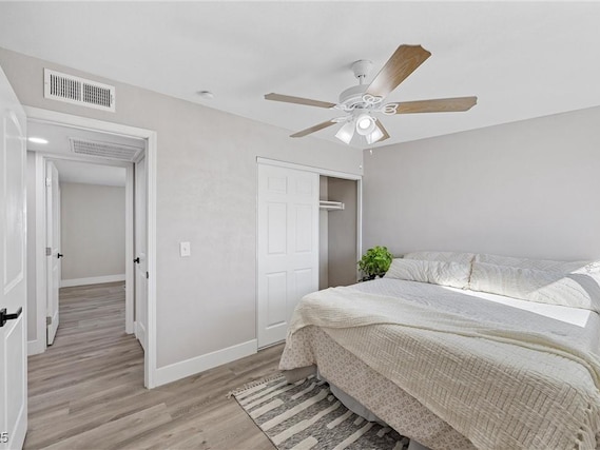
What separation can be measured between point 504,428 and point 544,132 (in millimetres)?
2895

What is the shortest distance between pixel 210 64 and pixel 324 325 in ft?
6.65

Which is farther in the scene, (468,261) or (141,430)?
(468,261)

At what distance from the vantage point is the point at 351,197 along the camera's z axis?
460 centimetres

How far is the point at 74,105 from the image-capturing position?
1946 millimetres

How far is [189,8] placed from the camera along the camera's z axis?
141cm

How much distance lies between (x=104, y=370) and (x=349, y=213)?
3684mm

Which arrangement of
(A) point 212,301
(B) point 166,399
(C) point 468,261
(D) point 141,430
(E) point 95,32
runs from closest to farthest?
(E) point 95,32, (D) point 141,430, (B) point 166,399, (A) point 212,301, (C) point 468,261

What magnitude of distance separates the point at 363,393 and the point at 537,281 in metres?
1.84

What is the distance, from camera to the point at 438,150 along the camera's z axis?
143 inches

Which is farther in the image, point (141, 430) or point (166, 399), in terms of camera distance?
point (166, 399)

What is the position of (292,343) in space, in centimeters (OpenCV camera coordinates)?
(-7, 97, 234)

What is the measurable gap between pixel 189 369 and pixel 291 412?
106 cm

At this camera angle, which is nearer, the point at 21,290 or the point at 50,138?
the point at 21,290

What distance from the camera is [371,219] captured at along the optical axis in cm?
426

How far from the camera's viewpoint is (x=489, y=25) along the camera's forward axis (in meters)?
1.58

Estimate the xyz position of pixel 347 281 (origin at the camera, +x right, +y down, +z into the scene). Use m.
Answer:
(0.76, 0.93, 4.66)

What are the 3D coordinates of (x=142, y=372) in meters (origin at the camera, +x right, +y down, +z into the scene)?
(-1.46, 1.36, 2.55)

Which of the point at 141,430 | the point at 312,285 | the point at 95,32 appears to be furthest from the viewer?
the point at 312,285

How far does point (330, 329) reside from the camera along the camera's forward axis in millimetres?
2089

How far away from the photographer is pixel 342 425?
1948 millimetres

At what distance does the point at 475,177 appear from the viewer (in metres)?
3.36

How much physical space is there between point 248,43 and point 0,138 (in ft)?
4.41
